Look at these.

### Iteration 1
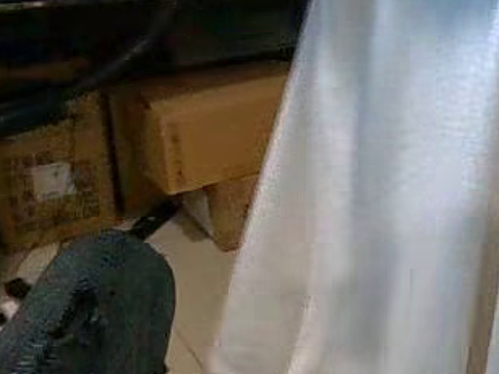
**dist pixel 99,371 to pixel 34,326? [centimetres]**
The distance of pixel 99,371 from pixel 34,326 is about 0.9 cm.

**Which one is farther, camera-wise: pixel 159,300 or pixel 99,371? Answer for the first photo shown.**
Of pixel 159,300 and pixel 99,371, the one with the larger depth is pixel 159,300.

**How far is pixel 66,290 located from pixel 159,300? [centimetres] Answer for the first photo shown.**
Straight-line distance, pixel 66,290 to pixel 159,300: 1.9 cm.


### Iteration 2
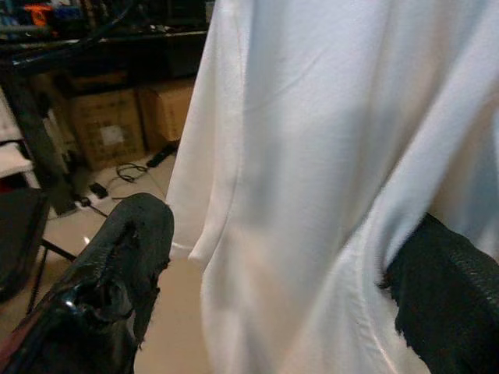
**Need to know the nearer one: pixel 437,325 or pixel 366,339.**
From the camera's viewpoint, the closer of pixel 437,325 and pixel 366,339 is pixel 437,325.


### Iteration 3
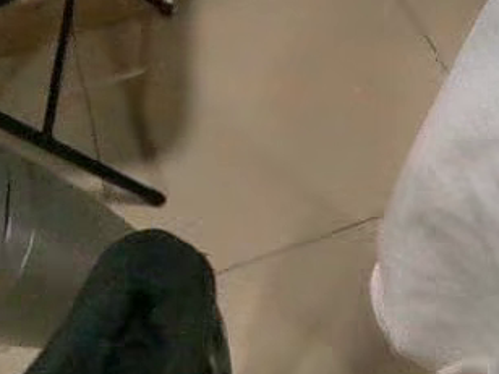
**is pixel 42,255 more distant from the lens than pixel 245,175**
no

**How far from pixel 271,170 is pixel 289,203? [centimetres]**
The segment joining pixel 289,203 and pixel 271,170 has a length of 5.7 cm.

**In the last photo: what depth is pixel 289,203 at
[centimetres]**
The estimated depth of pixel 289,203 from the camera is 86.8 cm.

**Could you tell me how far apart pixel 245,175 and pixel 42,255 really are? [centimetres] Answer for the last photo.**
The distance from pixel 245,175 to pixel 42,255 is 58.2 cm.

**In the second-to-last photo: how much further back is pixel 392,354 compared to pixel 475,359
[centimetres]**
The offset in depth of pixel 392,354 relative to pixel 475,359 is 2.4 cm.

